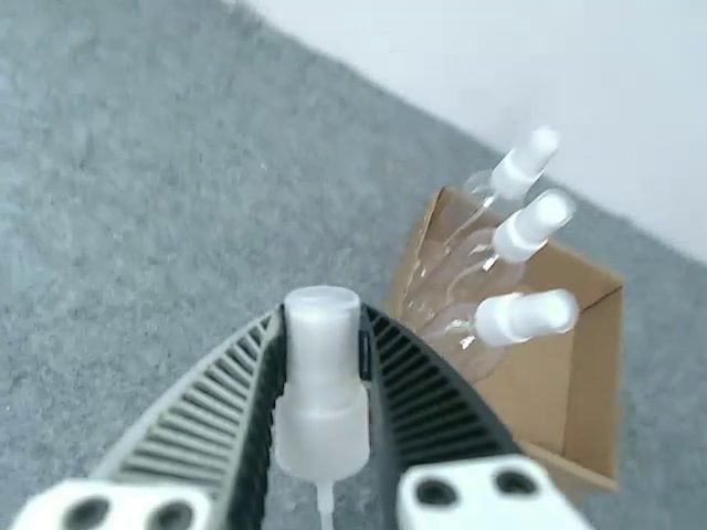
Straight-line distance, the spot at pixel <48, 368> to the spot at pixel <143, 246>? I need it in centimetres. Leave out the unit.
8.8
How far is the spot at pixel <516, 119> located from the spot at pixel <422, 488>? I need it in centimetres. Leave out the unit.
40.7
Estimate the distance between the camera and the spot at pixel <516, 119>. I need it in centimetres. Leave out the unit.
42.6
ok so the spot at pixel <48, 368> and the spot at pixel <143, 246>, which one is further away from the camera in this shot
spot at pixel <143, 246>
